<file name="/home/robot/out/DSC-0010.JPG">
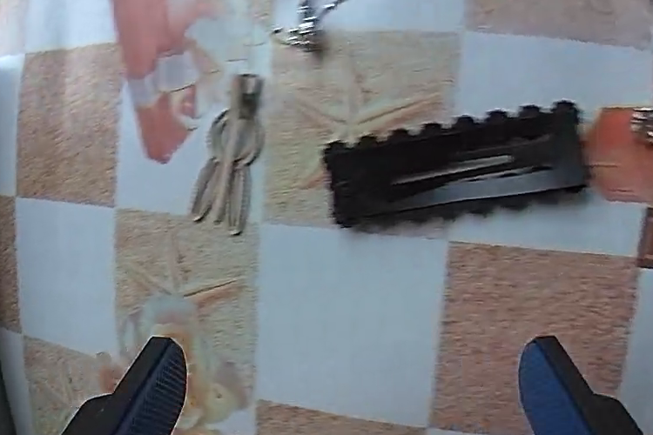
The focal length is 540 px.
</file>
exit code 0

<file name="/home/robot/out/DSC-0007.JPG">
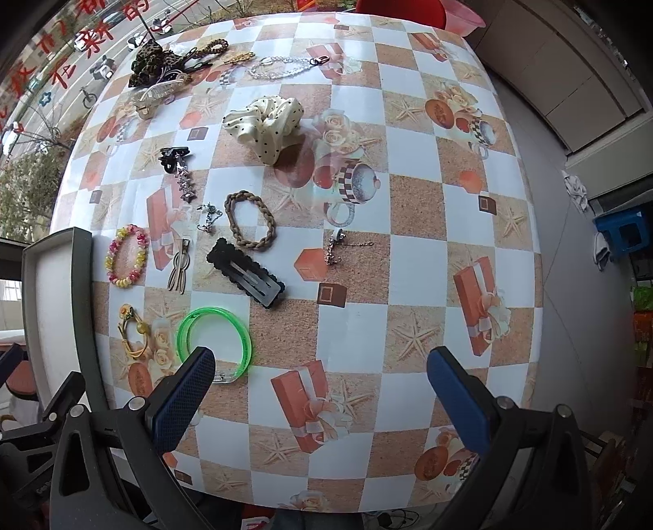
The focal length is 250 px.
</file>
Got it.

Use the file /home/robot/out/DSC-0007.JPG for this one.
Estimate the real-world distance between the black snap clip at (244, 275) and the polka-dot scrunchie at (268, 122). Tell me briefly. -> I'd say 0.147 meters.
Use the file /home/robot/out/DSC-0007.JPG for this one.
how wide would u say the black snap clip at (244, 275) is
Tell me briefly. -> I'd estimate 0.029 meters.
